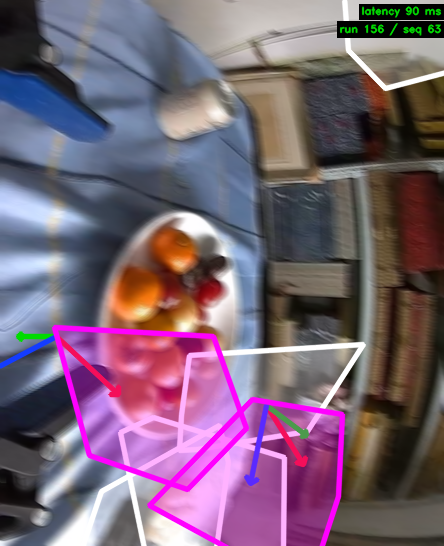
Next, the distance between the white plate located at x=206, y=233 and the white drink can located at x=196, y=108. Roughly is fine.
0.16 m
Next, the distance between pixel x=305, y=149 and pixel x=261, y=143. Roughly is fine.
0.22 m
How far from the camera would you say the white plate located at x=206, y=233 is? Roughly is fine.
0.35 m
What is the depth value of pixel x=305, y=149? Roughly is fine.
1.23 m
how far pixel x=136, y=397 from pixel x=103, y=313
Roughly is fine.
0.09 m
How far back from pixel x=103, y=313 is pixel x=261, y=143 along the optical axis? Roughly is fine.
1.07 m
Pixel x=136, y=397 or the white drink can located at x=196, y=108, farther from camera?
The white drink can located at x=196, y=108
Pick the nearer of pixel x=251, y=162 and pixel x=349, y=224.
Pixel x=251, y=162
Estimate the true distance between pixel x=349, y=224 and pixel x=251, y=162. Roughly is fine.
0.85 m
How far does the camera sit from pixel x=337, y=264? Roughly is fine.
1.29 m
